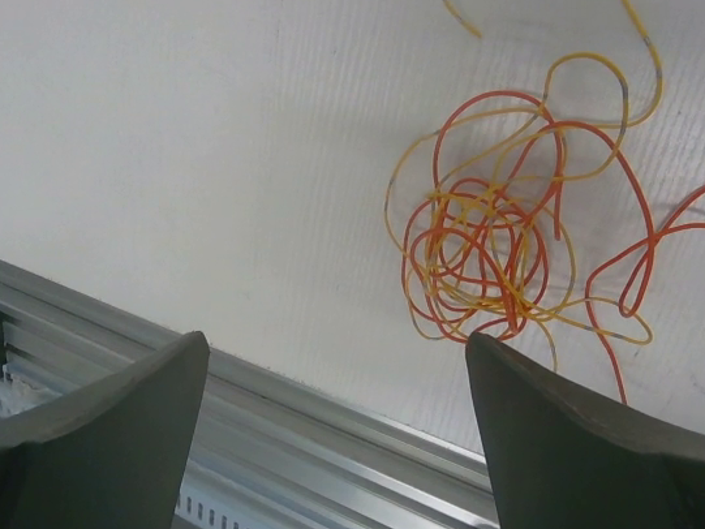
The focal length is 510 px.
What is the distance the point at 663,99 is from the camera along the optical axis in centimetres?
20.8

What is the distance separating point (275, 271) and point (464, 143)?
5.14 inches

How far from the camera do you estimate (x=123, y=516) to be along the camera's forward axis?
0.090 metres

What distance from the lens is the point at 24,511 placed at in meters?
0.062

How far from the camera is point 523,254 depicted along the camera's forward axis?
0.799ft

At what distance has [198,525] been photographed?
394mm

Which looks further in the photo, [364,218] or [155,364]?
[364,218]

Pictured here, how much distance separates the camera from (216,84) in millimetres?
284

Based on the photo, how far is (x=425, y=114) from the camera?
24.5cm

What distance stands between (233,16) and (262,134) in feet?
0.202

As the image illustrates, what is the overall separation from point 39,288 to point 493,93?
366 millimetres

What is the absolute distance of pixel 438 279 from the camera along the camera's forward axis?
26.5cm

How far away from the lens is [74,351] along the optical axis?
0.399m

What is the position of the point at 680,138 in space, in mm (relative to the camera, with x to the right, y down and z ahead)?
(132, -51, 210)

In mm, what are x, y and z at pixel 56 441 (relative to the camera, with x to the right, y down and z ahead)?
(-42, 25, 70)

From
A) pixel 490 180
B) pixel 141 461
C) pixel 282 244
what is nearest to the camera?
pixel 141 461

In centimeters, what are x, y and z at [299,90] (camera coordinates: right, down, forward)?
(-2.8, -9.0, 26.7)

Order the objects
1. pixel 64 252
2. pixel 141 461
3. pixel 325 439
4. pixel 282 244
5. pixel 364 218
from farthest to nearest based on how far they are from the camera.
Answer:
pixel 64 252 > pixel 325 439 > pixel 282 244 > pixel 364 218 > pixel 141 461

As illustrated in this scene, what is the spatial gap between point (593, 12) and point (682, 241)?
0.102m

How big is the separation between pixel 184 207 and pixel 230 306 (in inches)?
2.69

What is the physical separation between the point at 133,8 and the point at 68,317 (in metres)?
0.236

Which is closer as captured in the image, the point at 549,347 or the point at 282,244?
the point at 549,347

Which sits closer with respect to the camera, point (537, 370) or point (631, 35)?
point (537, 370)
